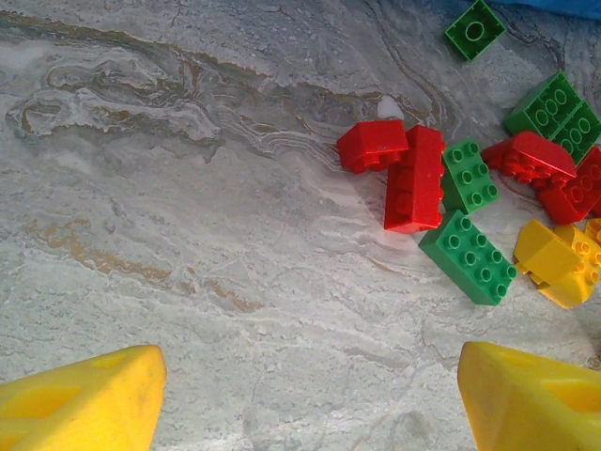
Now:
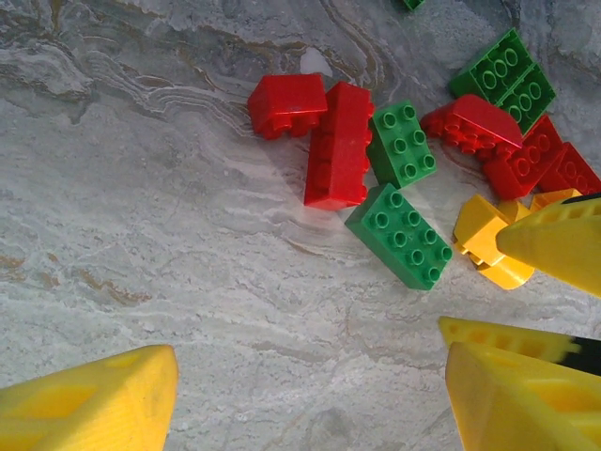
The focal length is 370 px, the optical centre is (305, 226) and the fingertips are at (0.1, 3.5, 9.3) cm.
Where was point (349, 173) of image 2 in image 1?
[427, 201]
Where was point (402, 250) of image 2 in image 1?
[472, 268]
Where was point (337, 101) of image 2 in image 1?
[415, 141]
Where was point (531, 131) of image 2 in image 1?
[583, 161]
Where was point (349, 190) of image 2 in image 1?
[428, 216]
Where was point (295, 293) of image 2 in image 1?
[378, 305]
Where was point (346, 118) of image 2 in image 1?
[423, 155]
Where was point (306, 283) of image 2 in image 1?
[387, 297]
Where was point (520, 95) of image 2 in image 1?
[571, 129]
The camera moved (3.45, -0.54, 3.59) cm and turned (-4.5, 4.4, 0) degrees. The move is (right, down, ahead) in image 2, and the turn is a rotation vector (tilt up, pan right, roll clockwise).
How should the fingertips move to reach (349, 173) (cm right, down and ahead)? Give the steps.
Match in image 1: (427, 201)
Lens distortion: small
Corrected for the turn = (427, 201) rotated by (4.5, -4.4, 0) degrees = (397, 172)
Shift in x = 397 - 349 = 48 px
Pixels from centre = 397 - 305 = 92 px
Depth = (focal length × move right - pixels from centre × move ahead) / shift = (370 × 3.45 - 92 × 3.59) / 48 = (1276.5 - 330.28) / 48 = 946.22 / 48 = 19.7 cm
Right of the camera = (x - centre x) × depth / focal length = (349 - 305) × 19.7 / 370 = 2.3 cm
Down from the camera = (y - centre y) × depth / focal length = (173 - 226) × 19.7 / 370 = -2.8 cm
From the fingertips = (right, down, depth) - fingertips = (2.3, -2.8, 19.7) - (0.1, 3.5, 9.3) = (2.2, -6.3, 10.4) cm
Between the fingers? no
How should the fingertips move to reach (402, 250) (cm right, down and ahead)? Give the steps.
Match in image 1: (472, 268)
Lens distortion: small
Corrected for the turn = (472, 268) rotated by (4.5, -4.4, 0) degrees = (438, 238)
Shift in x = 438 - 402 = 36 px
Pixels from centre = 438 - 305 = 133 px
Depth = (focal length × move right - pixels from centre × move ahead) / shift = (370 × 3.45 - 133 × 3.59) / 36 = (1276.5 - 477.47) / 36 = 799.03 / 36 = 22.2 cm
Right of the camera = (x - centre x) × depth / focal length = (402 - 305) × 22.2 / 370 = 5.8 cm
Down from the camera = (y - centre y) × depth / focal length = (250 - 226) × 22.2 / 370 = 1.4 cm
From the fingertips = (right, down, depth) - fingertips = (5.8, 1.4, 22.2) - (0.1, 3.5, 9.3) = (5.7, -2.1, 12.9) cm
Between the fingers? no
